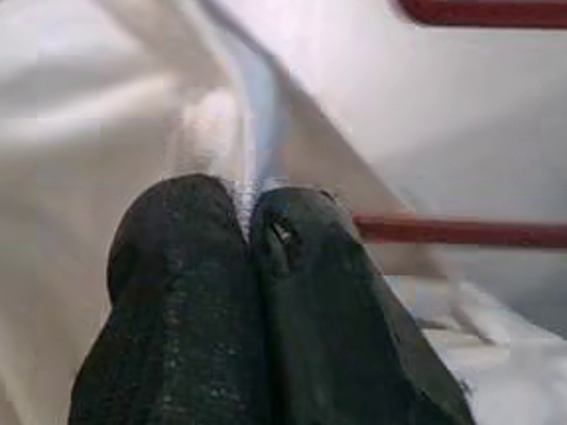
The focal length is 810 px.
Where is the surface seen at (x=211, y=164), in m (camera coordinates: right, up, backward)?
(-0.009, 0.006, -0.104)

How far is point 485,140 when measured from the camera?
319 millimetres

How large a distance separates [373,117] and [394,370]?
288 mm

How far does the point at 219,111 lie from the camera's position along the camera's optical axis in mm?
110

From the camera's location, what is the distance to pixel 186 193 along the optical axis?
0.09 meters

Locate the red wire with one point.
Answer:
[477,4]

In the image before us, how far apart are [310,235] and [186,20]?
0.177 feet

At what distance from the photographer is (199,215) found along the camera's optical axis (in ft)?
0.27

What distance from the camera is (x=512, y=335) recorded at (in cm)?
25.8

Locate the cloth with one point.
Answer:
[6,189]

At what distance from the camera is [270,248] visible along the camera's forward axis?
0.262 ft

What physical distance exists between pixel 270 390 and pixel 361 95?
297 millimetres

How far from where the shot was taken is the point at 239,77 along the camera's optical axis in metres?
0.11

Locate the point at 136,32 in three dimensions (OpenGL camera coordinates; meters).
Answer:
(-0.023, 0.029, -0.126)

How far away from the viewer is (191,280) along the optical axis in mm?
70

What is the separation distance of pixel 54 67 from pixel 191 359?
3.15 inches
